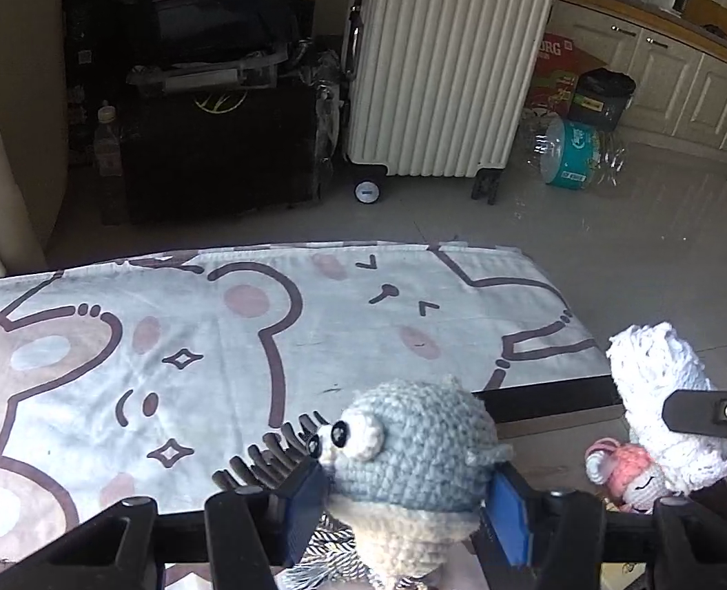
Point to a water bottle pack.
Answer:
(573,153)

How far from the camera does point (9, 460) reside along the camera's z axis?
1.107 feet

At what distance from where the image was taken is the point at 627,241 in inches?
42.22

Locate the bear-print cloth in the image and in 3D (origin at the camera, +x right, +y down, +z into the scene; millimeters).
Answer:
(132, 370), at (-207, 63, 424)

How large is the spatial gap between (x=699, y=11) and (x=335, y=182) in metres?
2.21

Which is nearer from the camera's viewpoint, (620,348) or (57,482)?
(620,348)

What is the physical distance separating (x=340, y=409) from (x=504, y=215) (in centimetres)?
77.6

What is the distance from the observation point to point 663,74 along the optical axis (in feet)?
4.95

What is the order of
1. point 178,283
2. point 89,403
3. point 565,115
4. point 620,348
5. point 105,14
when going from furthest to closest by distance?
point 565,115 > point 105,14 > point 178,283 > point 89,403 > point 620,348

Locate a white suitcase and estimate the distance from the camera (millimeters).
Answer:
(442,60), 880 millimeters

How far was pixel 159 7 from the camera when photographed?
75.6 cm

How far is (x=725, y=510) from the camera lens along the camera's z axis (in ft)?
1.00

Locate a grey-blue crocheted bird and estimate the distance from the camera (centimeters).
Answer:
(415, 460), 12.6 centimeters

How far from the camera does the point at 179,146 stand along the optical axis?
0.80m

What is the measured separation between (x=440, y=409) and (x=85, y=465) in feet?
1.10

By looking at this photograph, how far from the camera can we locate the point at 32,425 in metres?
0.37

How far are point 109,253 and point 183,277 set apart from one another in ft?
1.28

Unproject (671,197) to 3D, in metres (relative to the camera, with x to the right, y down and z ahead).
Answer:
(0.918, -0.318, 1.338)

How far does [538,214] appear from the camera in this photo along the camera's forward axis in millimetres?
1099

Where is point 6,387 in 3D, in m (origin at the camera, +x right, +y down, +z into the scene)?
(-0.336, 0.075, 0.391)

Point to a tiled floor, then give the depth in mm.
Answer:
[649,260], 1031 mm
